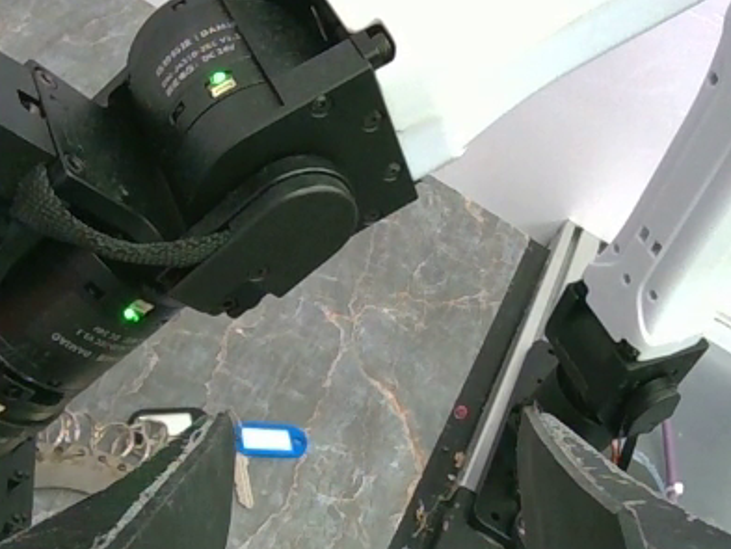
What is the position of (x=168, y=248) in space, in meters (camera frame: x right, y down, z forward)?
(-0.051, -0.007, 0.212)

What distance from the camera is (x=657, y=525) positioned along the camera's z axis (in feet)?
0.295

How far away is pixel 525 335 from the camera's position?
65.5 cm

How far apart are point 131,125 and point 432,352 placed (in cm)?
39.2

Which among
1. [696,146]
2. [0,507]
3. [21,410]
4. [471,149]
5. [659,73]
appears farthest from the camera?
[471,149]

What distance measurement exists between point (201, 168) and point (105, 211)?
0.027 meters

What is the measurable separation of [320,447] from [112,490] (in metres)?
0.399

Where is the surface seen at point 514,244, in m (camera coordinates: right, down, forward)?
(0.138, -0.027, 0.748)

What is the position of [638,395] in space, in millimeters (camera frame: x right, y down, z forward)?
(163, 72, 471)

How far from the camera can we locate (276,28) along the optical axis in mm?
225

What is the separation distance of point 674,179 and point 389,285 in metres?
0.279

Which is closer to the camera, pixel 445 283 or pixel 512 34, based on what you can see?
pixel 512 34

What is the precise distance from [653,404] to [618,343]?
4.9 centimetres

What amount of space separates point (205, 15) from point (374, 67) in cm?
5.2

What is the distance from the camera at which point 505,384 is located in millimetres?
599

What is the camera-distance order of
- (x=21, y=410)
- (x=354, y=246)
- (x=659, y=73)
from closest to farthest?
(x=21, y=410) → (x=354, y=246) → (x=659, y=73)

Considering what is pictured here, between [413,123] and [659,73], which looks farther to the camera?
[659,73]

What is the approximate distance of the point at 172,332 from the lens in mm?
515

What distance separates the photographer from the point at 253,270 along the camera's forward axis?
0.223 meters

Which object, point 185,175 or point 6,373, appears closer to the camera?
point 185,175

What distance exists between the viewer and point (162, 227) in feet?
0.726

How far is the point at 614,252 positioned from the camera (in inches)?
17.77

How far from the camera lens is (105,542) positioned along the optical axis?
86 mm
